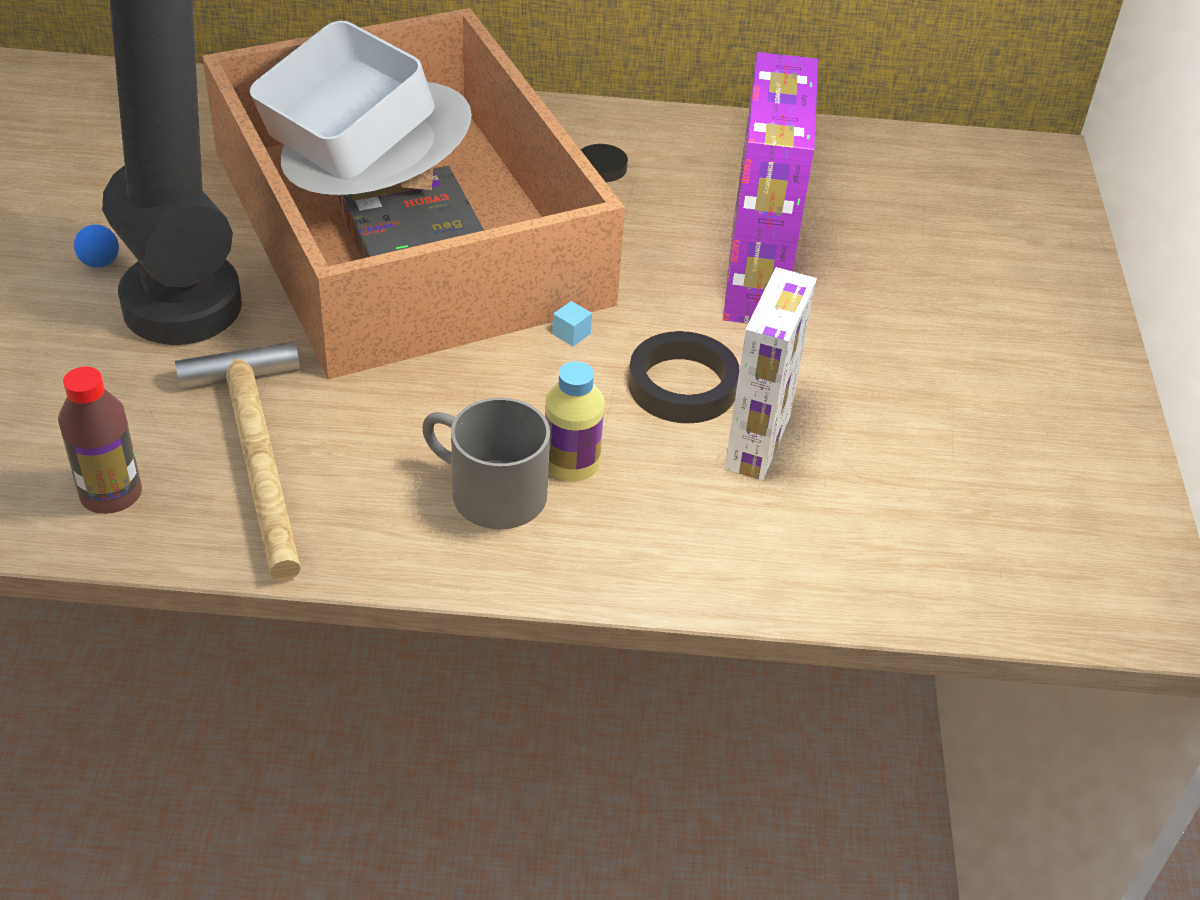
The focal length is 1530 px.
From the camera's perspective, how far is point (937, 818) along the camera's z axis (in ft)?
7.139

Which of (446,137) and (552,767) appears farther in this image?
(552,767)

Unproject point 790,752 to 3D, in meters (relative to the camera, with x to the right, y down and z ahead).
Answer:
(0.279, 0.444, 2.243)

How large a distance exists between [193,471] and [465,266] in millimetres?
307

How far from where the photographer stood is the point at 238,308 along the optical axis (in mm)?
1482

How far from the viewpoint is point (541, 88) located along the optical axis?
1.858 meters

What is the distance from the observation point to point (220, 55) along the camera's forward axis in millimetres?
1602

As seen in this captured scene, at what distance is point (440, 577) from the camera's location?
4.160 feet

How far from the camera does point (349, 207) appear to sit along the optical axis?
5.150 feet

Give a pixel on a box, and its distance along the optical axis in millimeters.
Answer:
(769, 372), 1280 millimeters

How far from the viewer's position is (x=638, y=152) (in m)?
1.727

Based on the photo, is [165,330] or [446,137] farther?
[446,137]

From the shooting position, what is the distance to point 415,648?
2.342 meters

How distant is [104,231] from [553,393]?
519mm

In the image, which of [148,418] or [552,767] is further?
[552,767]

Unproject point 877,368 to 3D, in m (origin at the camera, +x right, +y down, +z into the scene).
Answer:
(0.269, -0.079, 1.484)

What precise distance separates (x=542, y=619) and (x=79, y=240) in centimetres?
63.5

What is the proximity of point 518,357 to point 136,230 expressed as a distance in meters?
0.368
